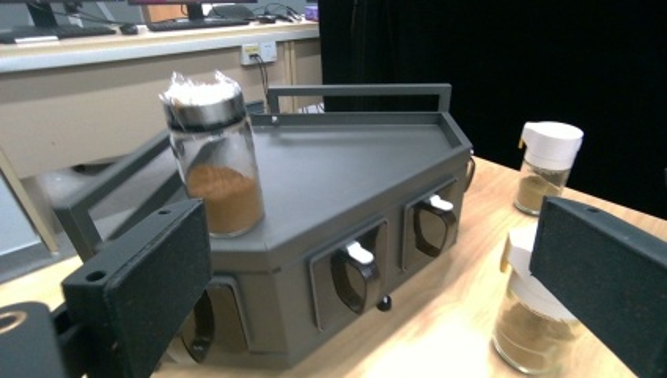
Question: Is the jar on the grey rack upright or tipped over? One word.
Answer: Upright

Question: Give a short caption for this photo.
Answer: Robot gripper near spice jars and rack

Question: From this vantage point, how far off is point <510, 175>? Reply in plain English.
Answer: The camera is 593 millimeters from point <510, 175>.

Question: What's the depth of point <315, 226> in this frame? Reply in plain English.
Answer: I'd estimate 243 millimeters.

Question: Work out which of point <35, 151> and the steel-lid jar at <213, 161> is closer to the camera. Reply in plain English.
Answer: The steel-lid jar at <213, 161>, by the look of it.

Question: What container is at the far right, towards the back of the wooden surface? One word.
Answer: Jar

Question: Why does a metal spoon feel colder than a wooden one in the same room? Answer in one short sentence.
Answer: Metal conducts heat away from your hand faster than wood does.

